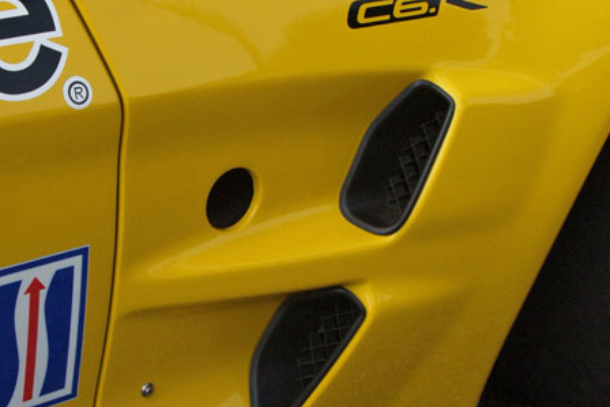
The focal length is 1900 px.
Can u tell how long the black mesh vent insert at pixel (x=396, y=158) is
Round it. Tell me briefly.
Maybe 0.2 meters.

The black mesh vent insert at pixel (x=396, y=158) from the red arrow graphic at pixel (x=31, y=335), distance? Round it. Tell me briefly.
~0.5 meters

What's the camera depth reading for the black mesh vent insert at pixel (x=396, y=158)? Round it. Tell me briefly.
About 2.2 meters from the camera.

